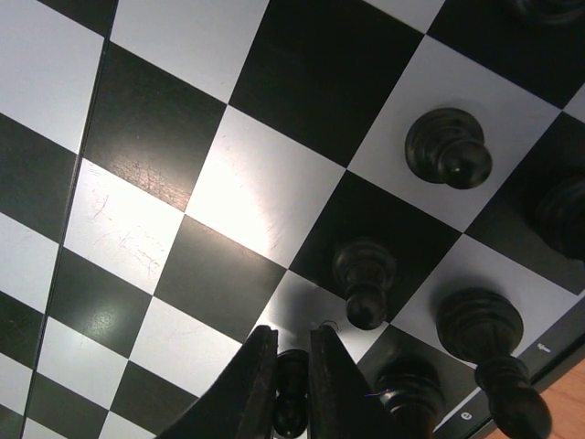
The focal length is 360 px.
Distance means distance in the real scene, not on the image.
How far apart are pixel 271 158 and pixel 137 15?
1.73 inches

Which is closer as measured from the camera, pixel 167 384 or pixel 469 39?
pixel 469 39

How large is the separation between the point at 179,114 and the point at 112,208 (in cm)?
3.5

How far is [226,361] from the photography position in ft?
0.377

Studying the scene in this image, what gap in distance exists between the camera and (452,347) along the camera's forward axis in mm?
87

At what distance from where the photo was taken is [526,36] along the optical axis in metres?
0.068

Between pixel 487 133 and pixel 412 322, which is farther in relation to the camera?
pixel 412 322

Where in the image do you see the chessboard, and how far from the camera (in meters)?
(274, 183), 0.089 meters

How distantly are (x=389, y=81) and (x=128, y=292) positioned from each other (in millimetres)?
96

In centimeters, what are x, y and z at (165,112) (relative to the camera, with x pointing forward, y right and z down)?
(8.7, -3.1, -2.6)

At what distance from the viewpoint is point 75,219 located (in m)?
0.105

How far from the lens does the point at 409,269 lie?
0.091 meters

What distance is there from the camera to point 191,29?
0.079 meters

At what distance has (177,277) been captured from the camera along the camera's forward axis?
4.15 inches

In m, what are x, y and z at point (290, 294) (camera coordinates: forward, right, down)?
(0.100, -0.001, 0.021)

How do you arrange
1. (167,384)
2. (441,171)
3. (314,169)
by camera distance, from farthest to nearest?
1. (167,384)
2. (314,169)
3. (441,171)

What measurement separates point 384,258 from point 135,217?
2.69 inches

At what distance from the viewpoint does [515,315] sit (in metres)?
0.084
